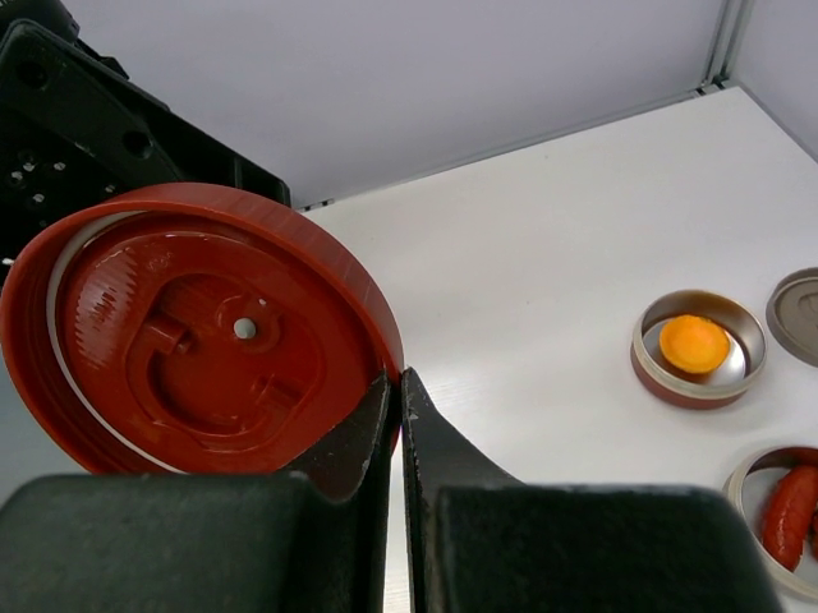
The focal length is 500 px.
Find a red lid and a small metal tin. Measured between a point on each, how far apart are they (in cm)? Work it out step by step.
Red lid: at (192, 331), depth ≈ 15.2 cm
Small metal tin: at (711, 390), depth ≈ 45.1 cm
Difference in the image plane ≈ 34.7 cm
Depth difference = 45.1 − 15.2 = 29.9 cm
Distance = √(difference in the image plane² + depth difference²) = √(34.7² + 29.9²) = 45.8 cm
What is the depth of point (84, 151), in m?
0.16
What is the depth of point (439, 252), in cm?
67.5
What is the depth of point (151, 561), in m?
0.03
